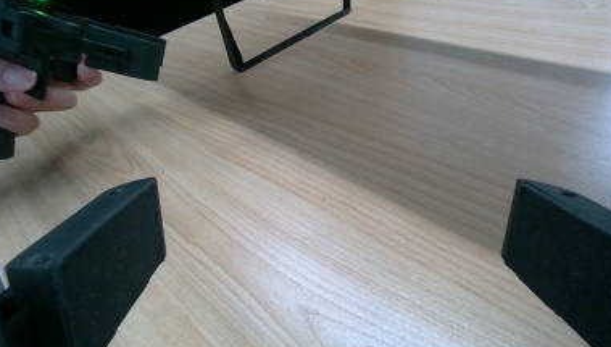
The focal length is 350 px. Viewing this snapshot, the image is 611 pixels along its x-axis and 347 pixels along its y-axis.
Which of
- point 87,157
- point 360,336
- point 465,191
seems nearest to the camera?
point 360,336

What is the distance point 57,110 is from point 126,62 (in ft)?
0.278

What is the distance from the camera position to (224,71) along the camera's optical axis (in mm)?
368

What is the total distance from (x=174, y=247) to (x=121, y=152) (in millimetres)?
129

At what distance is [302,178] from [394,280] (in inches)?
3.45

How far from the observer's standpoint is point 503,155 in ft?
0.710

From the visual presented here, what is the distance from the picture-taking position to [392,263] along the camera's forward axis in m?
0.173

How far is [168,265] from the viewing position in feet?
0.623

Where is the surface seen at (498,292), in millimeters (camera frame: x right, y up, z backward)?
(85, -52, -155)

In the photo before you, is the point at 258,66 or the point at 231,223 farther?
the point at 258,66

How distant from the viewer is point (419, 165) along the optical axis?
0.221 metres

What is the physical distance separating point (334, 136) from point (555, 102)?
0.158 m

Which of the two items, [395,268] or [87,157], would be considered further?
[87,157]

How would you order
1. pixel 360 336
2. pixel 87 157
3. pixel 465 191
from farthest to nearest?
1. pixel 87 157
2. pixel 465 191
3. pixel 360 336

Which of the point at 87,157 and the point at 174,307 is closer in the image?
the point at 174,307

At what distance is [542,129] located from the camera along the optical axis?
229 millimetres

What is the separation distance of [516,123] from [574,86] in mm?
69

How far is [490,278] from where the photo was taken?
0.160 meters

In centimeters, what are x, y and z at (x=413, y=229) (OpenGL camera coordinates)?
(5.7, -3.0, -18.6)

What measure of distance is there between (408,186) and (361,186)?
0.027m

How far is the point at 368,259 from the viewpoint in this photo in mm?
177

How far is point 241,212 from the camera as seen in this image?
21.3cm

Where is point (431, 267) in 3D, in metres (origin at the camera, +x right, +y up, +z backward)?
(0.060, -0.045, -0.169)
